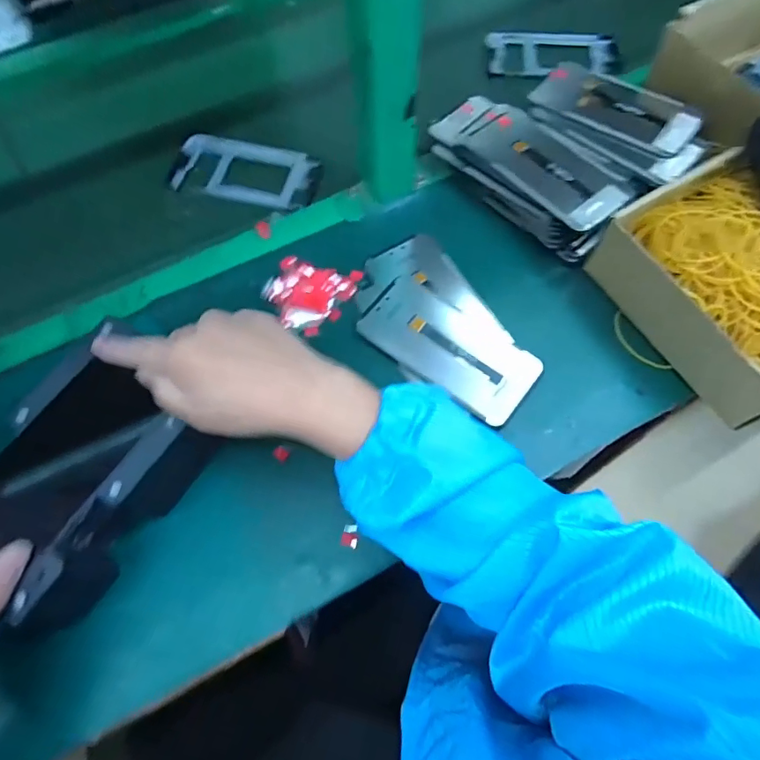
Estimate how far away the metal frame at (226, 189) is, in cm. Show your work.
Endpoints: (173, 163), (316, 190)
Real span: about 16.1 cm
Apparent span = sqrt((316 - 173)^2 + (190 - 163)^2) = 146 px
Focal length: about 500 px
Distance = focal length * real span / apparent span = 500 * 16.1 / 146 = 55.1 cm
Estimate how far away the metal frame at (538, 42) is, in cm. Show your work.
Endpoints: (487, 54), (617, 56)
Real span: about 16.0 cm
Apparent span = sqrt((617 - 487)^2 + (56 - 54)^2) = 130 px
Distance = focal length * real span / apparent span = 500 * 16.0 / 130 = 61.5 cm
